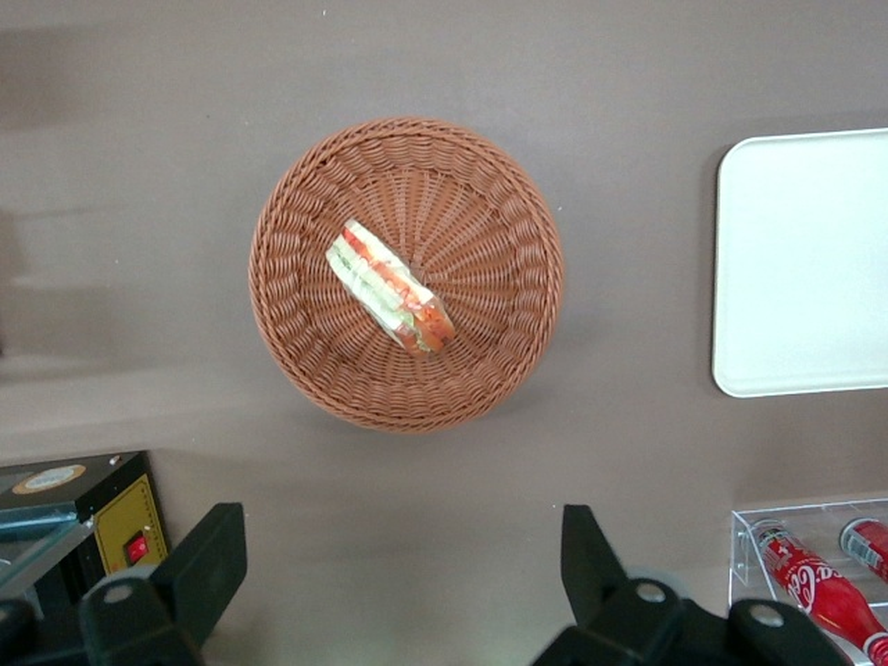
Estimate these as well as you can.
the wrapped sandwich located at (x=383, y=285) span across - 4.7 cm
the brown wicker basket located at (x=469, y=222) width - 29.0 cm
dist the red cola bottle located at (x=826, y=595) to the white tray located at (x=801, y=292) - 29.4 cm
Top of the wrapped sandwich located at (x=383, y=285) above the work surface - 13.1 cm
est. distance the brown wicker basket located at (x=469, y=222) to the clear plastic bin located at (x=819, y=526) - 52.6 cm
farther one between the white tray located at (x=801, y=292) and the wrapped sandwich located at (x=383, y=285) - the white tray
